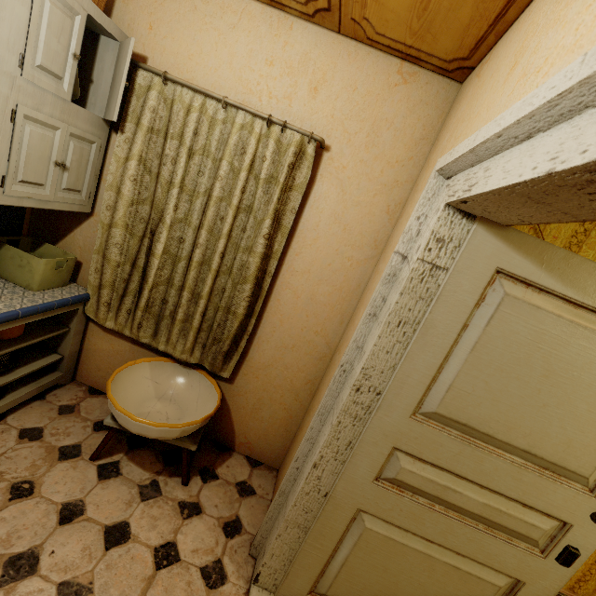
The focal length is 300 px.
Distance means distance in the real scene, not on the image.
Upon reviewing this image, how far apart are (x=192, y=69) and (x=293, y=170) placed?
0.93m

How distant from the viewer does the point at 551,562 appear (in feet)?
4.34

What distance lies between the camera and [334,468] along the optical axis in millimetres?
1385

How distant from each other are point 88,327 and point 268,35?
93.8 inches

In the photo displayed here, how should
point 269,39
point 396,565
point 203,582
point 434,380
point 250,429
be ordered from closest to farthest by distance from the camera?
1. point 434,380
2. point 396,565
3. point 203,582
4. point 269,39
5. point 250,429

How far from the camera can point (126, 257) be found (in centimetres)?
211

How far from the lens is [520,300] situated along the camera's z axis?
1111 millimetres

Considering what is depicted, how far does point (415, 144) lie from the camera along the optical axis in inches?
71.4

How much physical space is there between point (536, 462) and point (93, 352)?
287 centimetres

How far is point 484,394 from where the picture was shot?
1.20 m

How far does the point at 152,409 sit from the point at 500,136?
2.25 metres

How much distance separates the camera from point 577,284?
108 centimetres

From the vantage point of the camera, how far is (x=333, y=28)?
171cm

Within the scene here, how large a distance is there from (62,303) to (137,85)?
1.44 m

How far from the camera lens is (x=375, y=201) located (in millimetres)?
1905

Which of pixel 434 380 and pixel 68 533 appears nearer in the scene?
pixel 434 380

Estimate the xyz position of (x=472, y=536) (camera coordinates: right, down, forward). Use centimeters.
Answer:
(79, 107, 134)

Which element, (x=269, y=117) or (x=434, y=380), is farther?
(x=269, y=117)

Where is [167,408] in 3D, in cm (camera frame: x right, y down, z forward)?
(-90, 76, 205)

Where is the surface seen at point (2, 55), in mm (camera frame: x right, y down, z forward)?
(-1283, -1053, 1293)

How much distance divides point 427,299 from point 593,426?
823 mm

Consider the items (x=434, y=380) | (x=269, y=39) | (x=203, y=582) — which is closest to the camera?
(x=434, y=380)

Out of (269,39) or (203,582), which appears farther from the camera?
(269,39)
